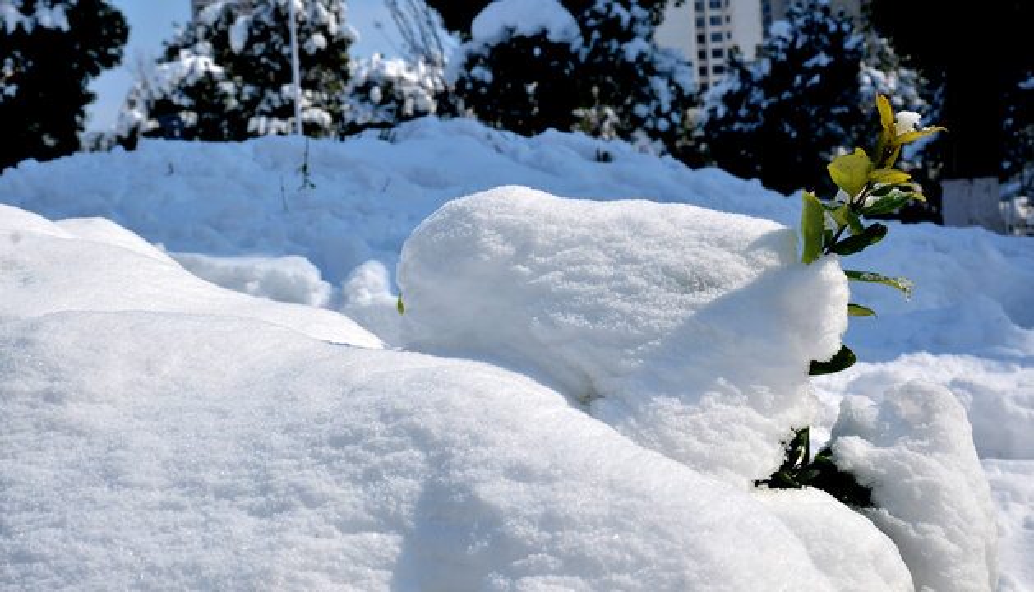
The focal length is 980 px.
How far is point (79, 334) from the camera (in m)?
0.904
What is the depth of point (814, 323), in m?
0.865
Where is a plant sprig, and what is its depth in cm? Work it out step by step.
Position in the image: (857, 206)
Opposite edges: (814, 374), (890, 104)
Size in pixels = √((890 - 814)² + (374 - 104)²) = 280 px
Actual size ≈ 25.1 cm
Depth = focal length · actual size / size in pixels = 980 · 25.1 / 280 = 87.8 cm
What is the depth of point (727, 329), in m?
0.858
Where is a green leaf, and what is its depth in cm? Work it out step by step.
Position in the image: (811, 227)
Opposite edges: (809, 262), (811, 194)
Size in pixels = √((811 - 809)² + (262 - 194)²) = 68 px
Actual size ≈ 6.1 cm
Depth = focal length · actual size / size in pixels = 980 · 6.1 / 68 = 87.9 cm
